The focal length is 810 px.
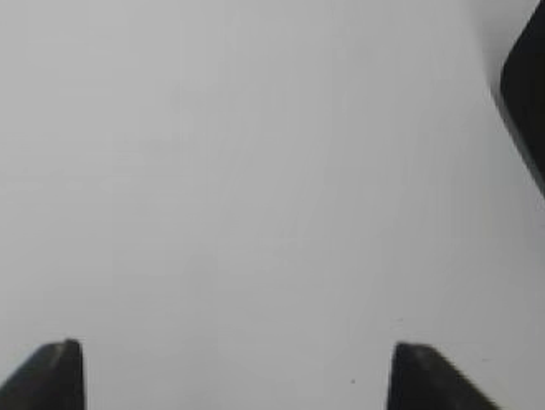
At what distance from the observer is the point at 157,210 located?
46.5 cm

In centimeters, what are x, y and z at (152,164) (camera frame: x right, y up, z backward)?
(-7.2, 2.4, -48.1)

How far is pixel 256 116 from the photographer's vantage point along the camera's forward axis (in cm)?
51.3

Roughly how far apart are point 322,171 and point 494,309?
128 mm

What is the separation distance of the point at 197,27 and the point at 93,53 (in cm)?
7.6

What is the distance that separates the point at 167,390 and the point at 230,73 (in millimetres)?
222

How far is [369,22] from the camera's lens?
22.96 inches

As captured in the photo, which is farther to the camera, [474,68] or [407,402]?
[474,68]

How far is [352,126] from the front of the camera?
520mm

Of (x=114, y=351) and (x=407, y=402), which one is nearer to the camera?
(x=407, y=402)

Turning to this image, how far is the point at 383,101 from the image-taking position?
0.537 m

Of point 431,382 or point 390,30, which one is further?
point 390,30

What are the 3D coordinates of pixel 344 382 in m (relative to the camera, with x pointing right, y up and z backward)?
(0.035, -0.088, -0.408)

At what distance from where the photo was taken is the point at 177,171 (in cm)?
48.2

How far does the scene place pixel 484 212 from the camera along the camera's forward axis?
0.485 metres

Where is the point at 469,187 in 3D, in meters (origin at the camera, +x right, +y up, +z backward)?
(0.118, 0.011, -0.496)

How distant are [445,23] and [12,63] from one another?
0.995 feet

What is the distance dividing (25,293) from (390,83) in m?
0.279

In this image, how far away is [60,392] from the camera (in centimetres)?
10.2

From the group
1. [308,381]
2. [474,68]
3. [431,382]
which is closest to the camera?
[431,382]

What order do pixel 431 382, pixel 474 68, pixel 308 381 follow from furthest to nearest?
1. pixel 474 68
2. pixel 308 381
3. pixel 431 382

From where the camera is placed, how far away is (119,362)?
0.404 m

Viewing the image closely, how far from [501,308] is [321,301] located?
9.6 centimetres
